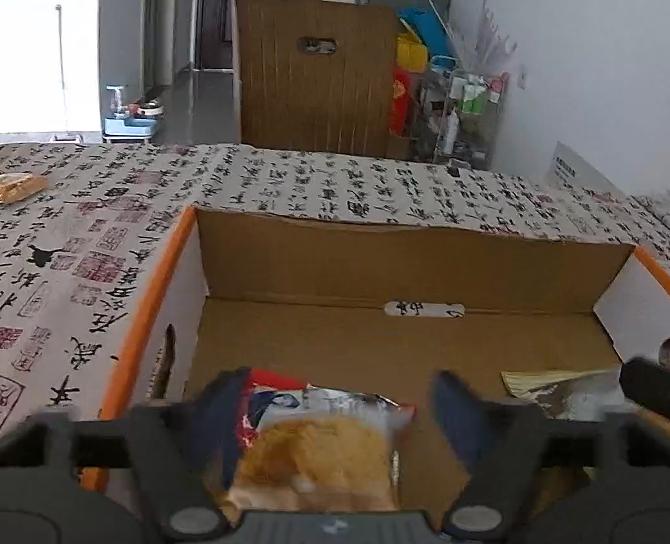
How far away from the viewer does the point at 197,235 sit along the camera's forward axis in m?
0.289

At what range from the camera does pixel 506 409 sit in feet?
0.319

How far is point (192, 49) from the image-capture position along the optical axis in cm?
399.8

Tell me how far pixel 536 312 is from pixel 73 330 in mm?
333

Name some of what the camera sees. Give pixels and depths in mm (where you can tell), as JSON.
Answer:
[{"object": "wooden chair", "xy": [315, 83], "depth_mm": 1030}, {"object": "cracker packet", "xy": [321, 450]}]

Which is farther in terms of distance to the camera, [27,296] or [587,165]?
[587,165]

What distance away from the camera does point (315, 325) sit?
1.028 feet

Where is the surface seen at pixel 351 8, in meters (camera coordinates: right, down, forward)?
(0.037, -0.615, 1.006)

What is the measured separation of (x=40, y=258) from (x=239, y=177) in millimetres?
230

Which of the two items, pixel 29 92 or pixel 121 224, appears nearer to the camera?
pixel 121 224

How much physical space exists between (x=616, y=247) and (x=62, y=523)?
367mm

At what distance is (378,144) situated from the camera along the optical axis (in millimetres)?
1155

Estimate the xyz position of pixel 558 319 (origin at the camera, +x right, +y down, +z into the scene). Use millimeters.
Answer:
(175, 38, 347)

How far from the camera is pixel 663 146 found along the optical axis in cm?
93.7

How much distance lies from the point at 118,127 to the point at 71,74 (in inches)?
16.89

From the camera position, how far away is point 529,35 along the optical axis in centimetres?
161.9

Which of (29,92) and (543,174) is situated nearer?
(543,174)

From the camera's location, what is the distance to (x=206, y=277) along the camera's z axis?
0.314 metres
